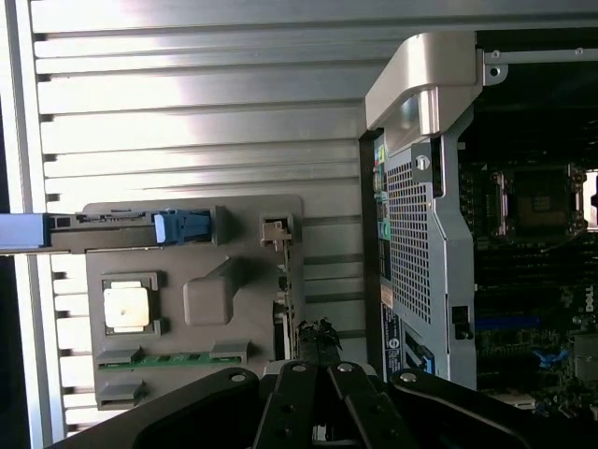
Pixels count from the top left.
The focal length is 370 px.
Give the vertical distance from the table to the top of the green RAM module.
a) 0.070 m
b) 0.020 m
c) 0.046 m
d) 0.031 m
d) 0.031 m

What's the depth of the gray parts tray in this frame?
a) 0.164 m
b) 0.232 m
b) 0.232 m

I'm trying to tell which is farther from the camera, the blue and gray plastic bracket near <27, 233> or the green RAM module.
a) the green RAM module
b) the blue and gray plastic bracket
a) the green RAM module

